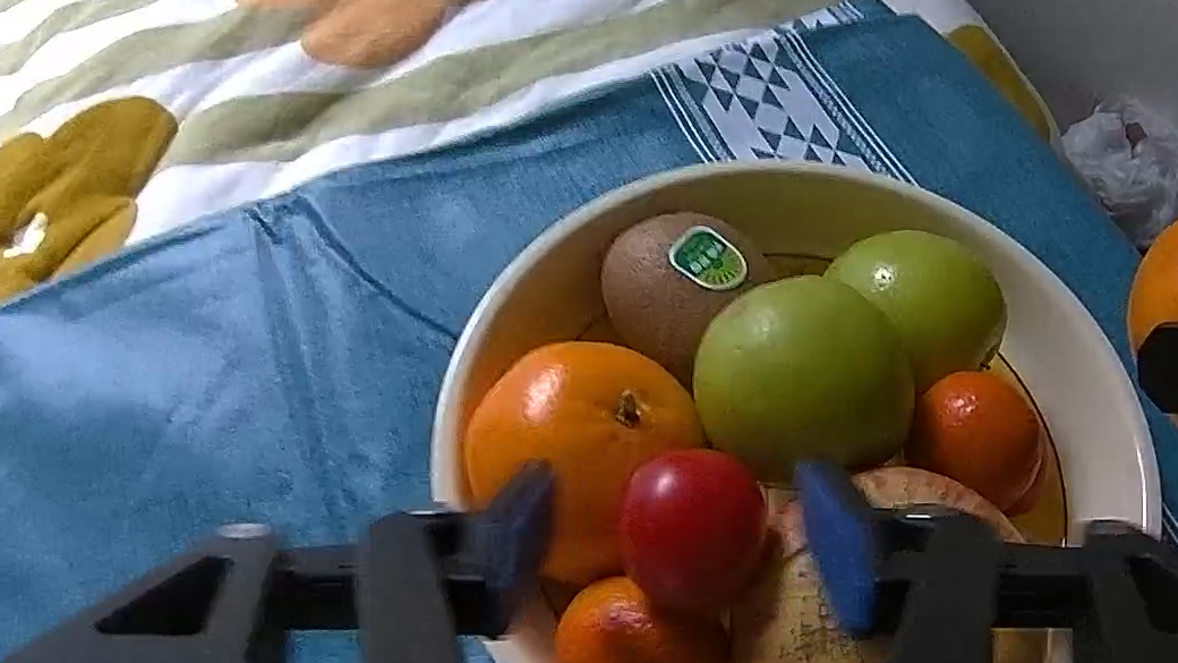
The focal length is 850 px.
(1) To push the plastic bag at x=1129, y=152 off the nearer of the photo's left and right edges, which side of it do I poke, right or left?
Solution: left
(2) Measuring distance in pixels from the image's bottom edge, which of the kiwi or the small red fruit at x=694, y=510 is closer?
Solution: the small red fruit
